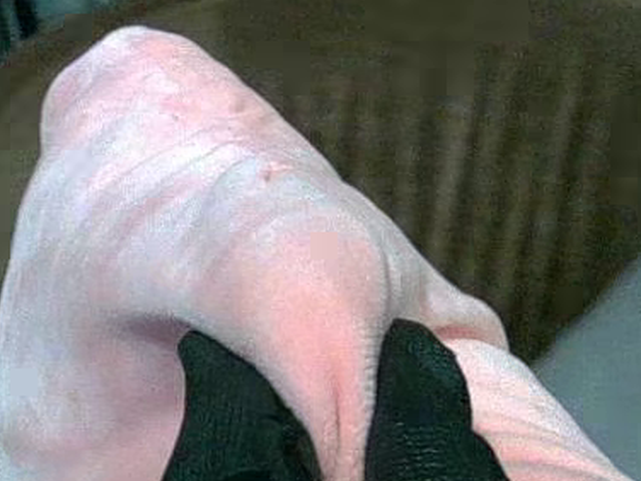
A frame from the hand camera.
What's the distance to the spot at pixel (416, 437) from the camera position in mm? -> approx. 64 mm
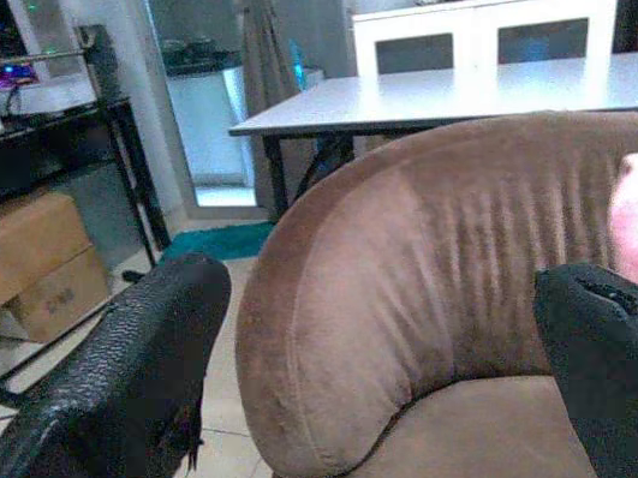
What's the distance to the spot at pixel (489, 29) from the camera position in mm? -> approx. 1379 mm
